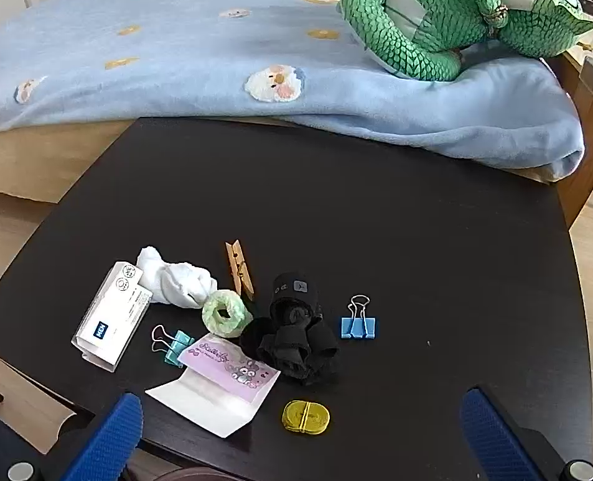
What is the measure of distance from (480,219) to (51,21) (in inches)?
61.59

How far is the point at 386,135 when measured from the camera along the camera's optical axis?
44.8cm

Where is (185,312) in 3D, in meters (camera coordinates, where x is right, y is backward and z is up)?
(-0.091, -0.300, -0.058)

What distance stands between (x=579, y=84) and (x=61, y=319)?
63.7 cm

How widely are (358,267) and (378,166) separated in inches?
5.96

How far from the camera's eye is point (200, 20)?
82.7 centimetres

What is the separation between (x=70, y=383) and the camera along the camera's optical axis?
0.840ft

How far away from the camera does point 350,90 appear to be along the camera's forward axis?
0.46 metres

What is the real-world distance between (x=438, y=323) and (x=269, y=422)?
0.500 ft

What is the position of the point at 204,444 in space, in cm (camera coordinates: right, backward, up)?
(-6.3, -22.8, -13.6)

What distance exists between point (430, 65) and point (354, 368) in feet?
1.38

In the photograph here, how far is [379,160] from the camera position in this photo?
432 millimetres

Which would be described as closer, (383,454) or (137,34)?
(383,454)

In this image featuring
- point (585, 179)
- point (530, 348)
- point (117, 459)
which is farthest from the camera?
point (585, 179)

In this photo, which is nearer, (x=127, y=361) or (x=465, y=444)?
(x=465, y=444)

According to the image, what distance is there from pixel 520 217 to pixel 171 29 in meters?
0.84

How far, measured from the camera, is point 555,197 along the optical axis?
0.39 meters

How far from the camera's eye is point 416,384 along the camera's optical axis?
251 mm

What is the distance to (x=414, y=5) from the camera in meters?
0.45

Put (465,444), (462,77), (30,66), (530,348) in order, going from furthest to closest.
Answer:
(30,66), (462,77), (530,348), (465,444)

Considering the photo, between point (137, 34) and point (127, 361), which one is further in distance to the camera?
point (137, 34)

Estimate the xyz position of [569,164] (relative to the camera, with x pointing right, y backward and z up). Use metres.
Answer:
(0.322, -0.367, 0.101)

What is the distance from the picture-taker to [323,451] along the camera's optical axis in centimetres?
22.3
